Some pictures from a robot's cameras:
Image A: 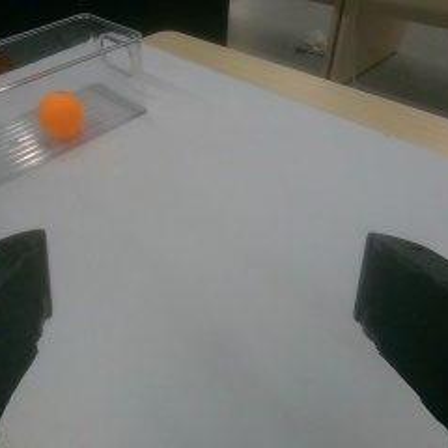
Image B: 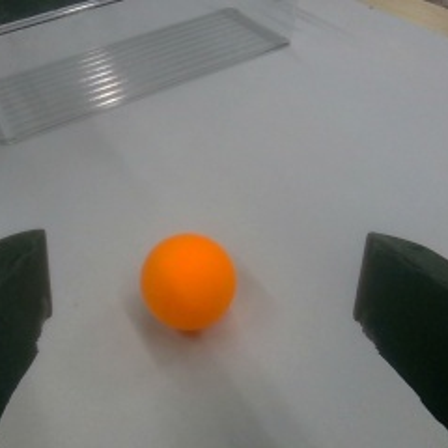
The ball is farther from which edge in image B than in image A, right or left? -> left
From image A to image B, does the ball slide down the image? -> yes
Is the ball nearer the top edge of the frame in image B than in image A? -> no
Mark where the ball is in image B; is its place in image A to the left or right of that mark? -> left
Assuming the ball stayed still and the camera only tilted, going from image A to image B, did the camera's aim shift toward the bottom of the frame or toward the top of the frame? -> toward the top of the frame
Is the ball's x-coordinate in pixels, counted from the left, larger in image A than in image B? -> no
